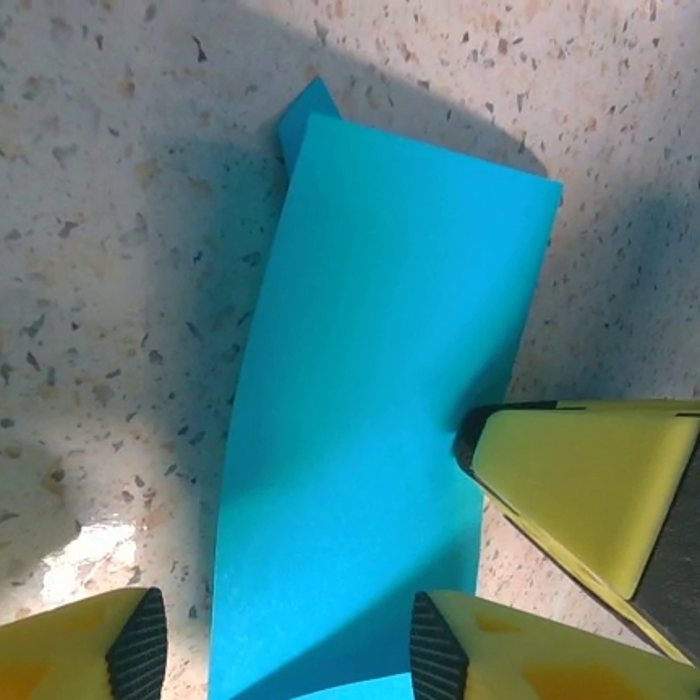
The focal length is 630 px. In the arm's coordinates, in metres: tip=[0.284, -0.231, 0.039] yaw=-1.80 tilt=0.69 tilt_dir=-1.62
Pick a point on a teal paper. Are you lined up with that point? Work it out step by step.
Teal paper: pixel (410, 247)
Spot straight below the gripper: (187, 532)
Gap right in the image ≈ 0.046 m
Gap up in the image ≈ 0.048 m
Image right, in the arm's axes = (cos(yaw), sin(yaw)) = (cos(-1.80), sin(-1.80)) = (-0.227, -0.974)
Image up, in the arm's axes = (-sin(yaw), cos(yaw)) = (0.974, -0.227)
Move = gap right * image right + gap up * image up = 0.046 * (-0.227, -0.974) + 0.048 * (0.974, -0.227) = (0.036, -0.056) m
Target = tip + move = (0.284, -0.231) + (0.036, -0.056) = (0.320, -0.287) m
Length of the move = sqrt(0.036^2 + (-0.056)^2) = 0.067 m
Lined up (within 0.02 m)? 0.067 >= 0.02, so no
